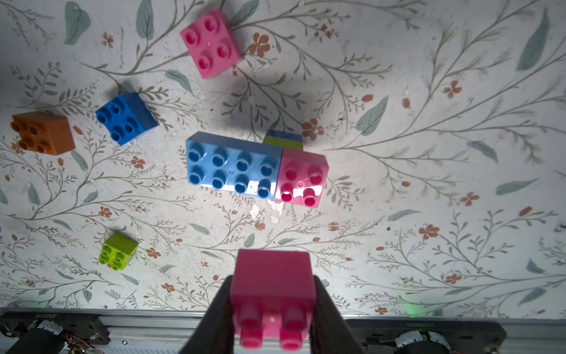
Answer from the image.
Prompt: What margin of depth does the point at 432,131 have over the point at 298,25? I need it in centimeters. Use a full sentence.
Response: Along the optical axis, the point at 432,131 is offset behind the point at 298,25 by 2.2cm.

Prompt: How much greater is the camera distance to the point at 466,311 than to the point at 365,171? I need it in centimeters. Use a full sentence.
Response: The depth of the point at 466,311 exceeds that of the point at 365,171 by 6.5cm.

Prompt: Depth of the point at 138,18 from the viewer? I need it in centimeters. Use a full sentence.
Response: The camera is separated from the point at 138,18 by 15.3cm.

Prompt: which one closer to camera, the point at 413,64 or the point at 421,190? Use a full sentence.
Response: Looking at the point at 413,64 and the point at 421,190, what sits nearer the lens is the point at 413,64.

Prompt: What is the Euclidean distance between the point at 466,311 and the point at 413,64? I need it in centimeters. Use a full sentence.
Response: The estimated distance from the point at 413,64 to the point at 466,311 is 29.8cm.

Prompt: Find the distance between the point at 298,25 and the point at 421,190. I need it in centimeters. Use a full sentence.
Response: The 3D distance between the point at 298,25 and the point at 421,190 comes to 17.7cm.

